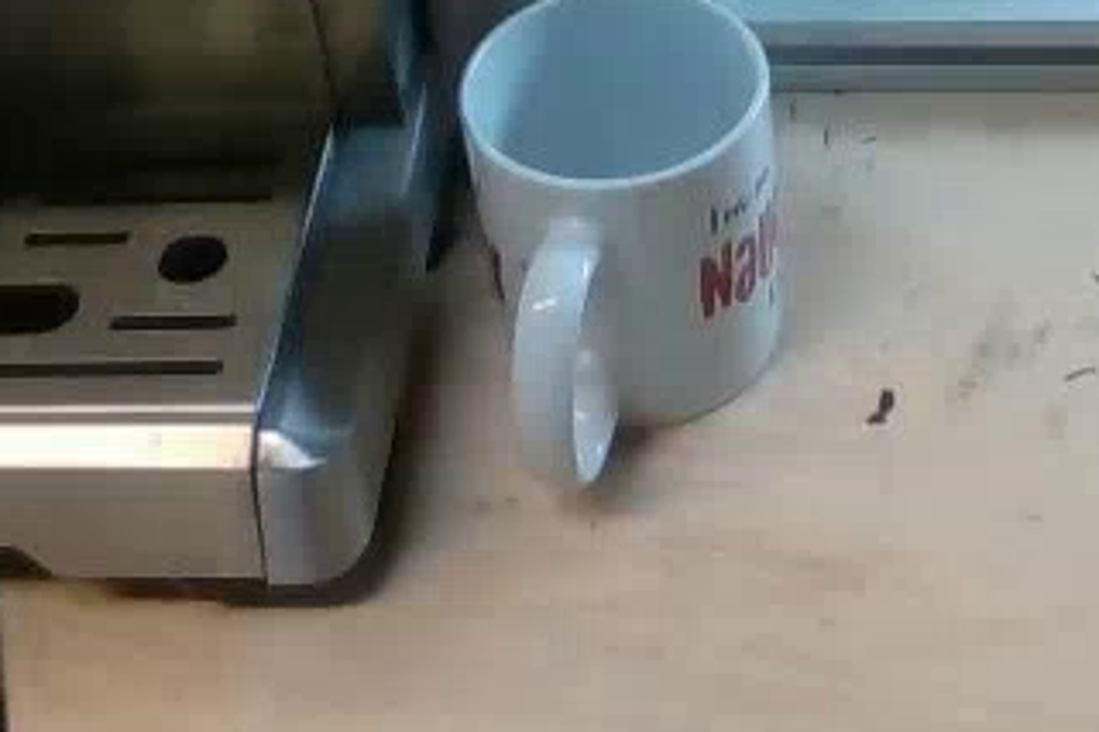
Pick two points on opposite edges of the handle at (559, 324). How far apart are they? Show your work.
Actual span ~ 6.6 cm
Edges: (554, 225), (569, 486)
Apparent span = sqrt((569 - 554)**2 + (486 - 225)**2) = 261 px
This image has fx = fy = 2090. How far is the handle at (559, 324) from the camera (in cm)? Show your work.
Distance from the camera = focal length * actual span / apparent span = 2090 * 6.6 / 261 = 52.9 cm
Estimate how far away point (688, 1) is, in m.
0.567
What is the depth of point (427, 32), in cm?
63.0
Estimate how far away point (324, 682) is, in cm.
53.0
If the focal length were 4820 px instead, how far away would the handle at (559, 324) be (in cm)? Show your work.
Distance from the camera = focal length * actual span / apparent span = 4820 * 6.6 / 261 = 121.9 cm
